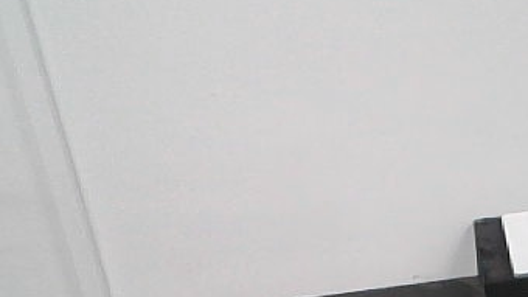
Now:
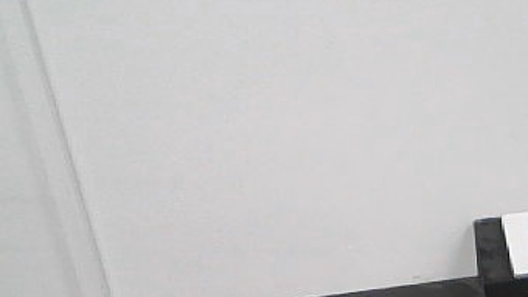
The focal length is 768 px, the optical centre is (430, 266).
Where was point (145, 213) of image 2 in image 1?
[144, 213]
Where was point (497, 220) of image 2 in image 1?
[497, 219]
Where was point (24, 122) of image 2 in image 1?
[23, 121]
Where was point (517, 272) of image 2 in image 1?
[517, 272]
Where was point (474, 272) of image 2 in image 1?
[474, 272]
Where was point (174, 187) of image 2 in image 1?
[174, 187]
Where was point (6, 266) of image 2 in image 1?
[6, 266]
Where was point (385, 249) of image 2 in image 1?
[385, 249]
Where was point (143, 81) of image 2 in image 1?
[143, 81]
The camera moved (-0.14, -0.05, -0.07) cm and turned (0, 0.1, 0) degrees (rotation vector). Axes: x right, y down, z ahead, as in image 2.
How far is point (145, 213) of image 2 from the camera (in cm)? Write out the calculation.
Match in image 1: (144, 213)
Lens distortion: small
With the camera's turn undone = (144, 213) rotated by (0, -0.1, 0) degrees = (142, 213)
Shift in x = 142 − 145 = -3 px, too small to triangulate
Depth by eye ≈ 84.1 cm
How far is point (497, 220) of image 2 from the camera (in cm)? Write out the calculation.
Match in image 1: (497, 219)
Lens distortion: small
With the camera's turn undone = (497, 219) rotated by (0, -0.1, 0) degrees = (496, 219)
Shift in x = 496 − 497 = -1 px, too small to triangulate
Depth by eye ≈ 86.1 cm
